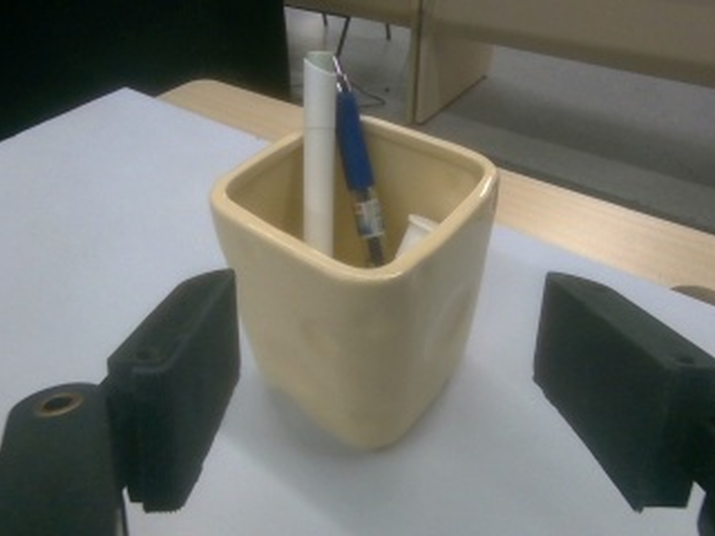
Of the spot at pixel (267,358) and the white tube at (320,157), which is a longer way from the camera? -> spot at pixel (267,358)
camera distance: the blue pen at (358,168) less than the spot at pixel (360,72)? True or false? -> true
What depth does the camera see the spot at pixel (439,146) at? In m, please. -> 0.184
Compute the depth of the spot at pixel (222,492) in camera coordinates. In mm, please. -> 204
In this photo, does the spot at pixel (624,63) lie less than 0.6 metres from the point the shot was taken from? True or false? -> false
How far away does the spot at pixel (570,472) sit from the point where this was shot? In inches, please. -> 8.2
